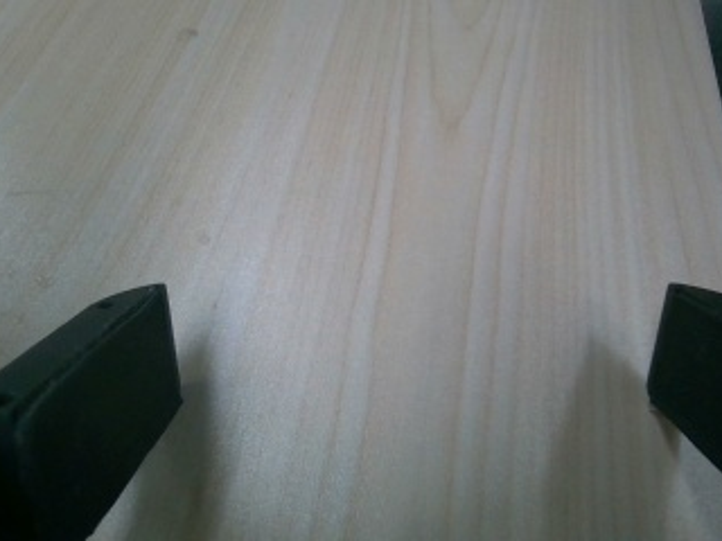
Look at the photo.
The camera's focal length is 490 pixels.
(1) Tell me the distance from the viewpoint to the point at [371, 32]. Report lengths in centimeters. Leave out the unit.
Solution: 14.7
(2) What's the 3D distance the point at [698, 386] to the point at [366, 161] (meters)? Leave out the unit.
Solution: 0.085
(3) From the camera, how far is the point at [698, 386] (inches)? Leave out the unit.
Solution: 2.7
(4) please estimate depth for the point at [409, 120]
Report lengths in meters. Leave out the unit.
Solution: 0.131
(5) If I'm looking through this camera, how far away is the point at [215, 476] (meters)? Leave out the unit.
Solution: 0.092
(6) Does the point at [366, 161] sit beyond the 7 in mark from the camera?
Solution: No
